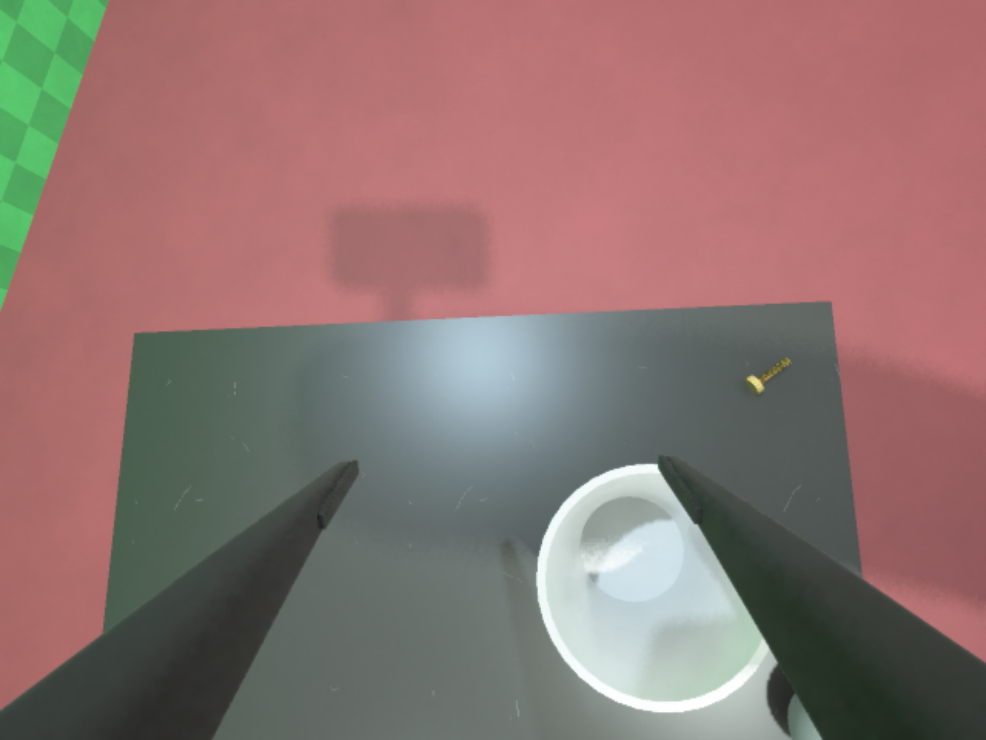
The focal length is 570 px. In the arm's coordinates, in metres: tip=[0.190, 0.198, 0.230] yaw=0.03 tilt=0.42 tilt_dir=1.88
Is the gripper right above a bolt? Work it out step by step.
Bolt: at (757, 383)
Spot straight below the gripper: (540, 467)
Offset right in the picture ≈ 0.111 m
Offset up in the picture ≈ 0.041 m
Picture right, in the arm's axes = (cos(yaw), sin(yaw)) = (cos(0.03), sin(0.03)) = (1.000, 0.030)
Picture up, in the arm's axes = (-sin(yaw), cos(yaw)) = (-0.030, 1.000)
Move = offset right × picture right + offset up × picture up = 0.111 × (1.000, 0.030) + 0.041 × (-0.030, 1.000) = (0.110, 0.044) m
New position = tip + move = (0.190, 0.198) + (0.110, 0.044) = (0.300, 0.242) m
Distance to move = √(0.110² + 0.044²) = 0.118 m
Lined up (within 0.02 m)? 0.118 ≥ 0.02, so no
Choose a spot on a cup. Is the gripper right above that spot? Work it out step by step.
Cup: at (643, 597)
Spot straight below the gripper: (540, 467)
Offset right in the picture ≈ 0.049 m
Offset up in the picture ≈ -0.064 m
Picture right, in the arm's axes = (cos(yaw), sin(yaw)) = (cos(0.03), sin(0.03)) = (1.000, 0.030)
Picture up, in the arm's axes = (-sin(yaw), cos(yaw)) = (-0.030, 1.000)
Move = offset right × picture right + offset up × picture up = 0.049 × (1.000, 0.030) + (-0.064) × (-0.030, 1.000) = (0.051, -0.063) m
New position = tip + move = (0.190, 0.198) + (0.051, -0.063) = (0.241, 0.135) m
Distance to move = √(0.051² + (-0.063)²) = 0.081 m
Lined up (within 0.02 m)? 0.081 ≥ 0.02, so no
